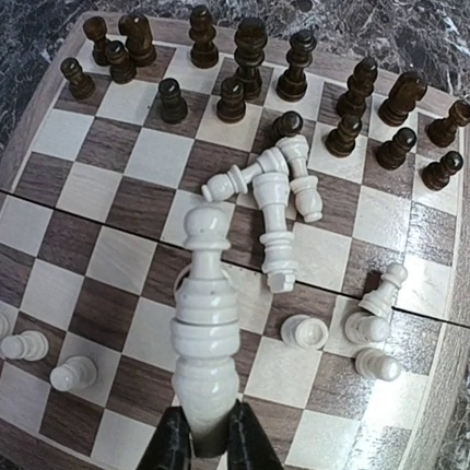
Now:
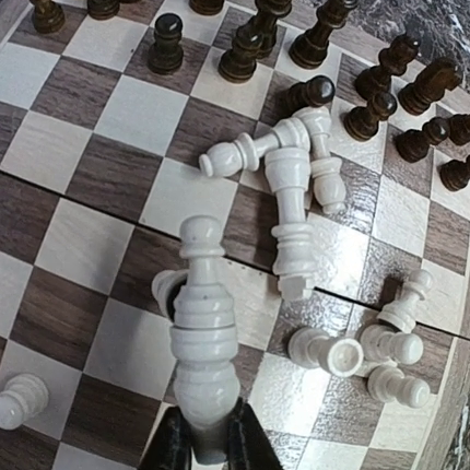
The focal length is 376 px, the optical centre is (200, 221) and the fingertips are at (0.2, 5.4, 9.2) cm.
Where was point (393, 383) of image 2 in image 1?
[372, 361]
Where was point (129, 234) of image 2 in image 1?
[153, 249]
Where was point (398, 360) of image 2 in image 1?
[371, 340]
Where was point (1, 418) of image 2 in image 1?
[58, 381]
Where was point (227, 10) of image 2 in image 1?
[223, 60]
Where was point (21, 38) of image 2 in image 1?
[63, 105]
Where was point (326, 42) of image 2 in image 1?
[301, 77]
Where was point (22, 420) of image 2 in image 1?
[75, 387]
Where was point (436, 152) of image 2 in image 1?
[418, 157]
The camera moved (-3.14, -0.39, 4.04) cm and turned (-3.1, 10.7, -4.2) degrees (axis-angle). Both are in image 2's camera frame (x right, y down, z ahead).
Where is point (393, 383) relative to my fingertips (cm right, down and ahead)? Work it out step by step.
In image 1: (372, 361)
Lens distortion: too large to triangulate
Estimated depth ≈ 12.4 cm
Right of the camera ≈ 7.5 cm
Down from the camera ≈ 6.3 cm
From the fingertips = (right, down, depth) - fingertips = (7.5, 6.3, 12.4) - (0.2, 5.4, 9.2) = (7.3, 0.9, 3.2) cm
Is that point where the fingertips would close? no
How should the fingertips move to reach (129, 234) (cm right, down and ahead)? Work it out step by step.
In image 1: (153, 249)
Lens distortion: small
Without the rotation = (153, 249) rotated by (3.1, -10.7, 4.2) degrees = (78, 223)
Parallax in x = 78 - 129 = -51 px
Pixels from centre = 78 - 200 = -122 px
Depth = (focal length × move right - pixels from centre × move ahead) / parallax = (376 × (-3.14) - (-122) × 4.04) / (-51) = (-1180.64 - (-492.88)) / (-51) = -687.76 / (-51) = 13.5 cm
Right of the camera = (x - centre x) × depth / focal length = (129 - 200) × 13.5 / 376 = -2.5 cm
Down from the camera = (y - centre y) × depth / focal length = (234 - 221) × 13.5 / 376 = 0.5 cm
From the fingertips = (right, down, depth) - fingertips = (-2.5, 0.5, 13.5) - (0.2, 5.4, 9.2) = (-2.7, -4.9, 4.3) cm
Is that point where the fingertips would close? no
